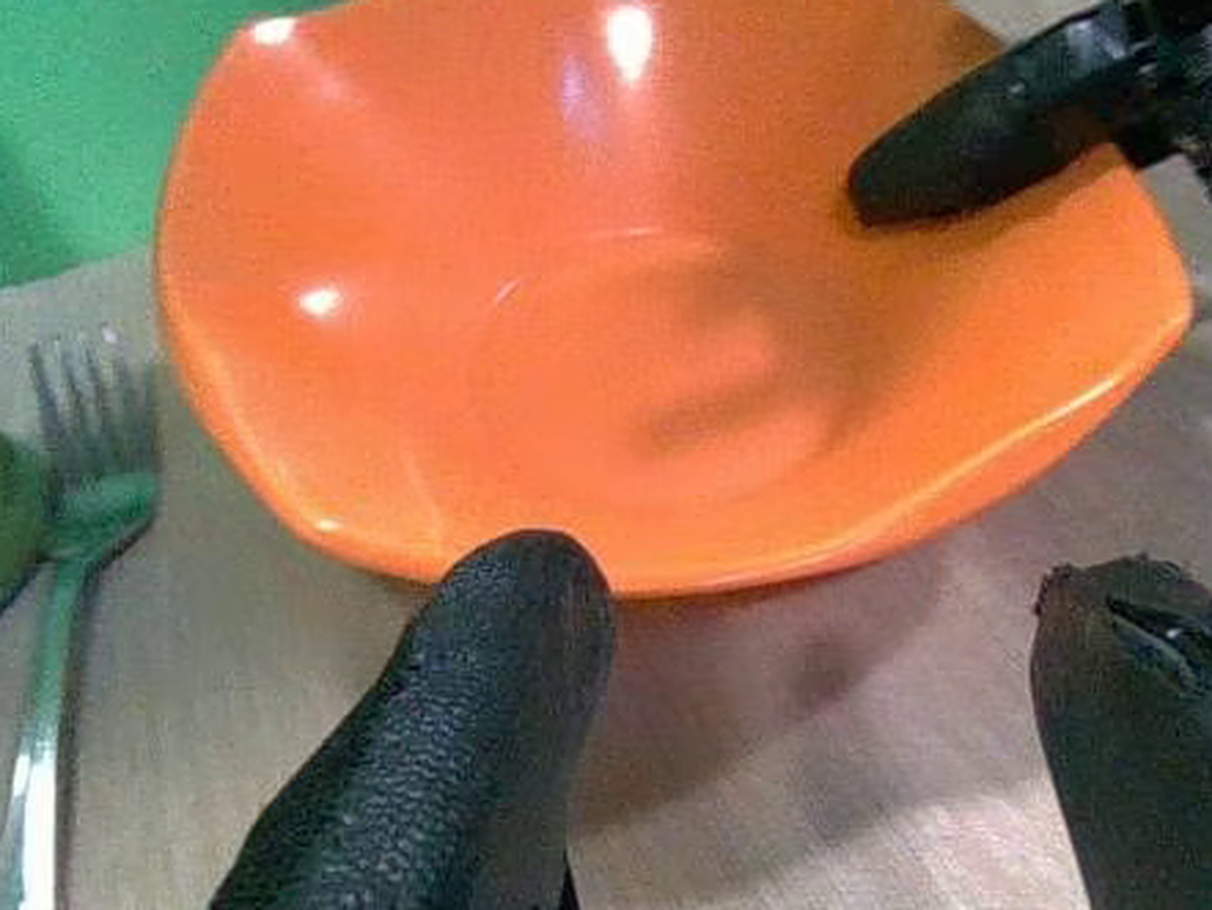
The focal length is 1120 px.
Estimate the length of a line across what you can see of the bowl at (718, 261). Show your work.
Actual span ≈ 18.4 cm
Edge pixels: (168, 346), (1146, 195)
Span in pixels = √((1146 - 168)² + (346 - 195)²) = 990 px
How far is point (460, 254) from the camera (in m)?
0.285
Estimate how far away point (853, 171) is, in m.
0.268
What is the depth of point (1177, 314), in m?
0.181
